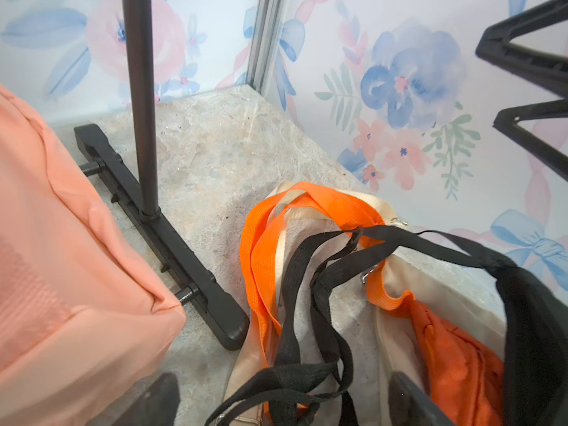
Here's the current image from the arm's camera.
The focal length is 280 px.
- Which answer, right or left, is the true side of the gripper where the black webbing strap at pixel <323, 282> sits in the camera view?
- right
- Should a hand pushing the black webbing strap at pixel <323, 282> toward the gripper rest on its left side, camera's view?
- no
